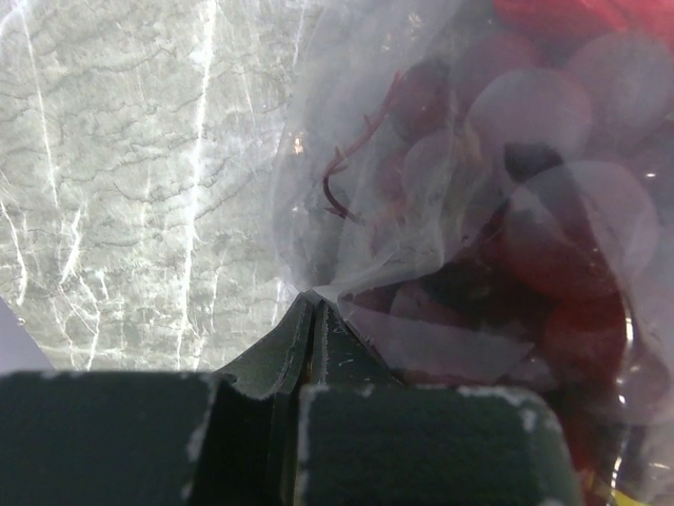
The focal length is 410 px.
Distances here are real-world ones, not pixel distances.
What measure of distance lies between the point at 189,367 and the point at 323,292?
9.6 cm

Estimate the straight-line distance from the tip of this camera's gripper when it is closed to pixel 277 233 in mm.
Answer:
30

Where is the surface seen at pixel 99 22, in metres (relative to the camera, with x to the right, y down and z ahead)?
(-0.066, -0.066, 0.115)

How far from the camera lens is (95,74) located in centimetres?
12.3

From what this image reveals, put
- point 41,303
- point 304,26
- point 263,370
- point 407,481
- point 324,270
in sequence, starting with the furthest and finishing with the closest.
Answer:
1. point 41,303
2. point 324,270
3. point 304,26
4. point 263,370
5. point 407,481

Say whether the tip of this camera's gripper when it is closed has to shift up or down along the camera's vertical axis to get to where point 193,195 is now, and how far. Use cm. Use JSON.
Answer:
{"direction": "up", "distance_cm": 3.9}

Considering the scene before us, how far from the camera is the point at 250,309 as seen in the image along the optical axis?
17.2 centimetres

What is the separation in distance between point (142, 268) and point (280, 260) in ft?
0.19

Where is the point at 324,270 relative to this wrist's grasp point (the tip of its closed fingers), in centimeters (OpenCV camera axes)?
(0.2, -1.2, 0.3)

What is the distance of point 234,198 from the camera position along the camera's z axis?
0.14 meters

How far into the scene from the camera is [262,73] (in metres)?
0.12

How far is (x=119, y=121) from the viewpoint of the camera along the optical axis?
131 millimetres

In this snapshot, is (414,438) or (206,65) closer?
(414,438)

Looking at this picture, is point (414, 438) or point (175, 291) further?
point (175, 291)

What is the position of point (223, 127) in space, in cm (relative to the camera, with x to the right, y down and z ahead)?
(-3.5, -4.0, 12.9)

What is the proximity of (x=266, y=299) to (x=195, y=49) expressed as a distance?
0.307 feet

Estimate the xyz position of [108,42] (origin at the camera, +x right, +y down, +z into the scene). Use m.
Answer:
(-0.065, -0.061, 0.117)

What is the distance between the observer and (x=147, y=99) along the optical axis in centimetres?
12.6

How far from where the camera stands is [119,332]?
7.46 inches

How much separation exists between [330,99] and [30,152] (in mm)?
106

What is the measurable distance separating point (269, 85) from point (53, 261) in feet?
0.40

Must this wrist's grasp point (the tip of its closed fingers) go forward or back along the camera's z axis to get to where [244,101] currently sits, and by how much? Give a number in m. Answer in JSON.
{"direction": "back", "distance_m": 0.026}

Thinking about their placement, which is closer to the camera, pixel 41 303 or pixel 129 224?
pixel 129 224

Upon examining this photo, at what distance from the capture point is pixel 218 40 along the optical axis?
11.4 centimetres

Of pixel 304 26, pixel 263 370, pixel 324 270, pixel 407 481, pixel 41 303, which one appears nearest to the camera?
pixel 407 481

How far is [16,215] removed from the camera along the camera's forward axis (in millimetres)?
156

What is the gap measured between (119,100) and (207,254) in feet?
0.20
